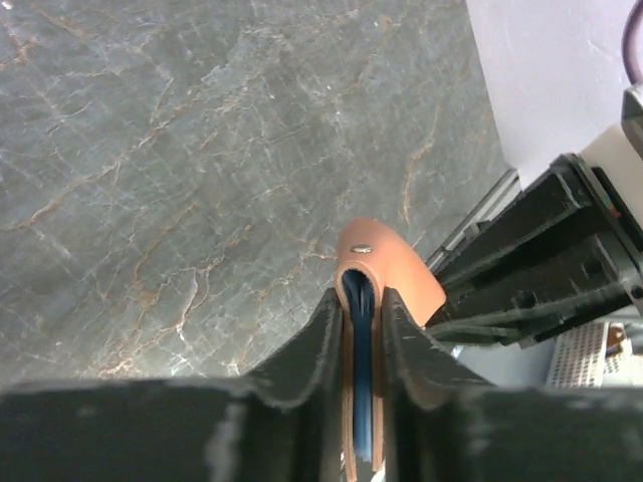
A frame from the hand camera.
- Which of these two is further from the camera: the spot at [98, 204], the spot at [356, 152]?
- the spot at [356, 152]
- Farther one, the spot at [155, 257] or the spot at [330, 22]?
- the spot at [330, 22]
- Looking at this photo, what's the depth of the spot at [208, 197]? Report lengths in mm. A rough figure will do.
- 304mm
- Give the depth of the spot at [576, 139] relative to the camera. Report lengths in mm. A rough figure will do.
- 657mm
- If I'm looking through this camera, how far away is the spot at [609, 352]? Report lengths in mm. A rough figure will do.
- 742mm
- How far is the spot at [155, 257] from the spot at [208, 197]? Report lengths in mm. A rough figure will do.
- 55mm
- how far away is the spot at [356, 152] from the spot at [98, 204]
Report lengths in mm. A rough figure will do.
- 240mm
